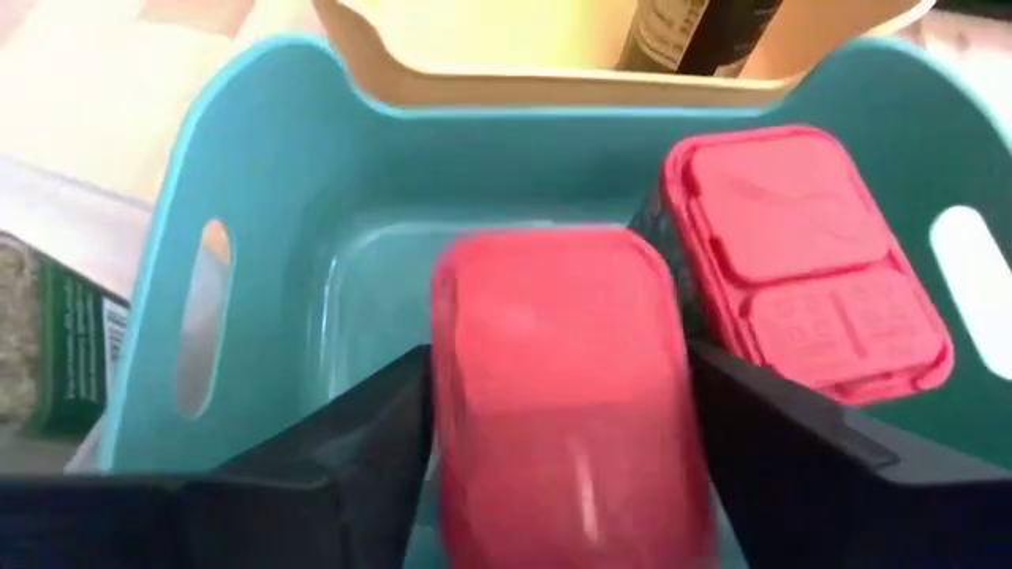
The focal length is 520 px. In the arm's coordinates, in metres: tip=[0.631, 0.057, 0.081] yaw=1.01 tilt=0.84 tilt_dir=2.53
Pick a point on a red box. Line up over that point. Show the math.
Red box: at (563, 380)
Where the gripper would land: (555, 369)
Offset right in the picture ≈ -0.002 m
Offset up in the picture ≈ -0.008 m
Picture right, in the arm's axes = (cos(yaw), sin(yaw)) = (cos(1.01), sin(1.01)) = (0.532, 0.847)
Picture up, in the arm's axes = (-sin(yaw), cos(yaw)) = (-0.847, 0.532)
Move = offset right × picture right + offset up × picture up = -0.002 × (0.532, 0.847) + (-0.008) × (-0.847, 0.532) = (0.006, -0.006) m
New position = tip + move = (0.631, 0.057) + (0.006, -0.006) = (0.637, 0.051) m
Distance to move = √(0.006² + (-0.006)²) = 0.008 m
Lined up before the move (within 0.02 m)? 0.008 < 0.02, so yes
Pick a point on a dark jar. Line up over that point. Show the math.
Dark jar: at (694, 38)
Where the gripper would land: (555, 369)
Offset right in the picture ≈ 0.056 m
Offset up in the picture ≈ 0.125 m
Picture right, in the arm's axes = (cos(yaw), sin(yaw)) = (cos(1.01), sin(1.01)) = (0.532, 0.847)
Picture up, in the arm's axes = (-sin(yaw), cos(yaw)) = (-0.847, 0.532)
Move = offset right × picture right + offset up × picture up = 0.056 × (0.532, 0.847) + 0.125 × (-0.847, 0.532) = (-0.076, 0.114) m
New position = tip + move = (0.631, 0.057) + (-0.076, 0.114) = (0.555, 0.171) m
Distance to move = √((-0.076)² + 0.114²) = 0.137 m
Lined up before the move (within 0.02 m)? 0.137 ≥ 0.02, so no
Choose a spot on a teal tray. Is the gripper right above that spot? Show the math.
Teal tray: at (253, 143)
Where the gripper would land: (555, 369)
Offset right in the picture ≈ -0.077 m
Offset up in the picture ≈ 0.060 m
Picture right, in the arm's axes = (cos(yaw), sin(yaw)) = (cos(1.01), sin(1.01)) = (0.532, 0.847)
Picture up, in the arm's axes = (-sin(yaw), cos(yaw)) = (-0.847, 0.532)
Move = offset right × picture right + offset up × picture up = -0.077 × (0.532, 0.847) + 0.060 × (-0.847, 0.532) = (-0.092, -0.033) m
New position = tip + move = (0.631, 0.057) + (-0.092, -0.033) = (0.539, 0.024) m
Distance to move = √((-0.092)² + (-0.033)²) = 0.098 m
Lined up (within 0.02 m)? 0.098 ≥ 0.02, so no
